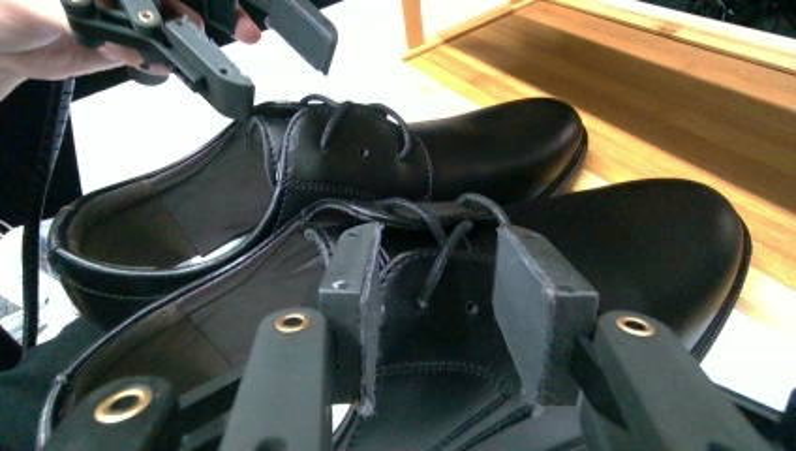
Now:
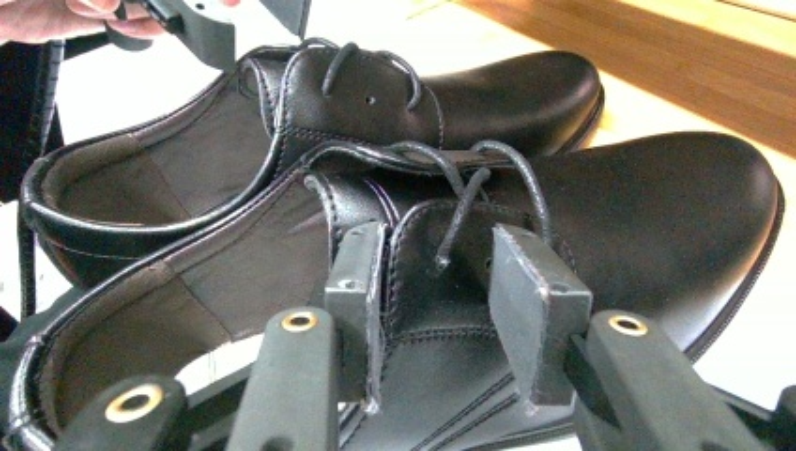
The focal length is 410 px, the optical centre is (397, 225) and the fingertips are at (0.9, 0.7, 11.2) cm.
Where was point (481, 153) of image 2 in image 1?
[464, 204]
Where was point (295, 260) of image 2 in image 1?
[295, 299]
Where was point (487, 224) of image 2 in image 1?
[467, 272]
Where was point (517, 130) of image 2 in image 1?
[501, 176]
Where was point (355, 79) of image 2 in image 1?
[351, 134]
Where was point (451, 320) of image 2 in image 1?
[431, 357]
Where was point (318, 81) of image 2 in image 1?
[316, 138]
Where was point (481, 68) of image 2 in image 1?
[469, 115]
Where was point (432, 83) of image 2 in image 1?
[423, 131]
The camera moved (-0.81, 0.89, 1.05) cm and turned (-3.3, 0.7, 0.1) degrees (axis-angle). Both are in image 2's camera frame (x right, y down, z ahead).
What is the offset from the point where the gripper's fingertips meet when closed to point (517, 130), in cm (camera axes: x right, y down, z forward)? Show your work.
Match in image 1: (501, 176)
Lens distortion: small
Without the rotation = (501, 176) rotated by (3.3, -0.7, -0.1) degrees = (496, 152)
Disparity in y = 152 - 130 = 22 px
Pixels from centre = 152 - 225 = -73 px
Depth = (focal length × move down - pixels from centre × move ahead) / disparity = (410 × 0.89 - (-73) × 1.05) / 22 = (364.9 - (-76.65)) / 22 = 441.55 / 22 = 20.1 cm
Right of the camera = (x - centre x) × depth / focal length = (517 - 397) × 20.1 / 410 = 5.9 cm
Down from the camera = (y - centre y) × depth / focal length = (130 - 225) × 20.1 / 410 = -4.7 cm
From the fingertips = (right, down, depth) - fingertips = (5.9, -4.7, 20.1) - (0.9, 0.7, 11.2) = (5.0, -5.4, 8.9) cm
If I closed now, would that point be between the fingertips? no
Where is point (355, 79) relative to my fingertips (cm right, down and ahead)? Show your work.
Match in image 1: (351, 134)
Lens distortion: small
Without the rotation = (351, 134) rotated by (3.3, -0.7, -0.1) degrees = (345, 109)
Disparity in y = 109 - 79 = 30 px
Pixels from centre = 109 - 225 = -116 px
Depth = (focal length × move down - pixels from centre × move ahead) / disparity = (410 × 0.89 - (-116) × 1.05) / 30 = (364.9 - (-121.8)) / 30 = 486.7 / 30 = 16.2 cm
Right of the camera = (x - centre x) × depth / focal length = (355 - 397) × 16.2 / 410 = -1.7 cm
Down from the camera = (y - centre y) × depth / focal length = (79 - 225) × 16.2 / 410 = -5.8 cm
From the fingertips = (right, down, depth) - fingertips = (-1.7, -5.8, 16.2) - (0.9, 0.7, 11.2) = (-2.6, -6.5, 5.0) cm
If I closed now, would that point be between the fingertips? no
